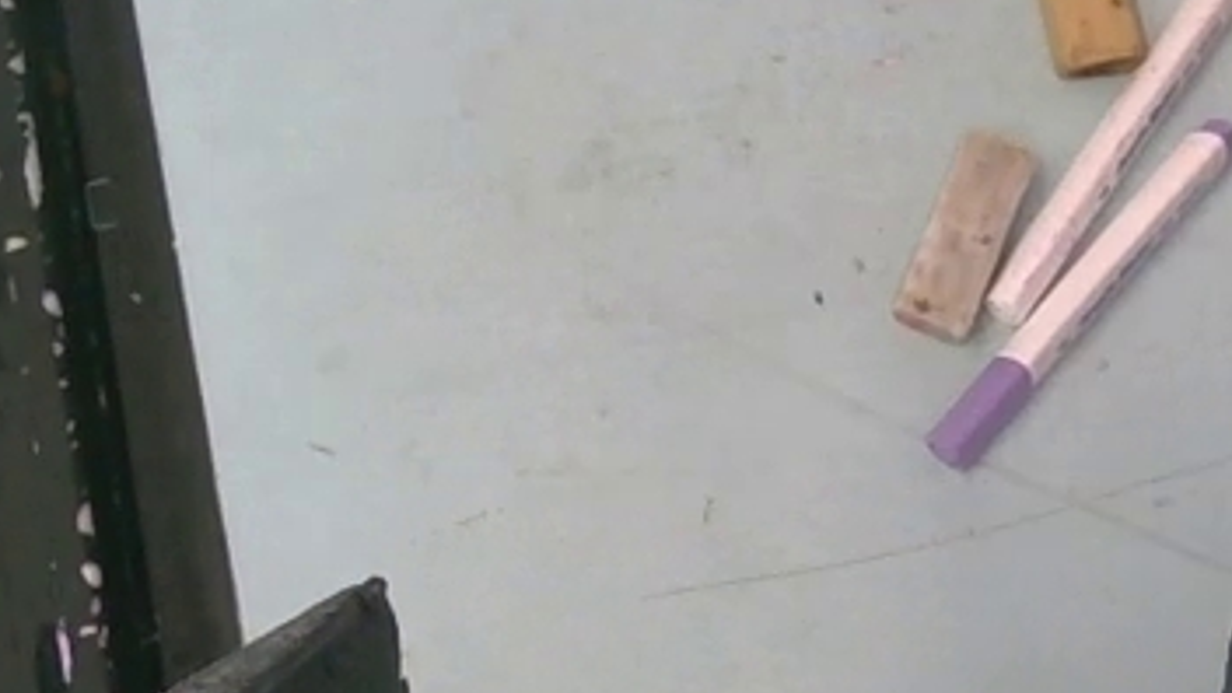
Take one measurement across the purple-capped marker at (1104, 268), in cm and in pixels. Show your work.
Actual span: about 12.2 cm
Edges: (940, 461), (1226, 125)
Span in the image = sqrt((1226 - 940)^2 + (461 - 125)^2) = 441 px
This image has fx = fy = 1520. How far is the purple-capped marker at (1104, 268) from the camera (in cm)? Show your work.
Depth = focal length * actual span / span in the image = 1520 * 12.2 / 441 = 42.0 cm
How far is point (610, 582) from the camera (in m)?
0.372
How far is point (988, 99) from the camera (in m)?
0.411
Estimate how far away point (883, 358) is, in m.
0.393
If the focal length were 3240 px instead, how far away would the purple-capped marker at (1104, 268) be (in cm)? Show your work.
Depth = focal length * actual span / span in the image = 3240 * 12.2 / 441 = 89.6 cm
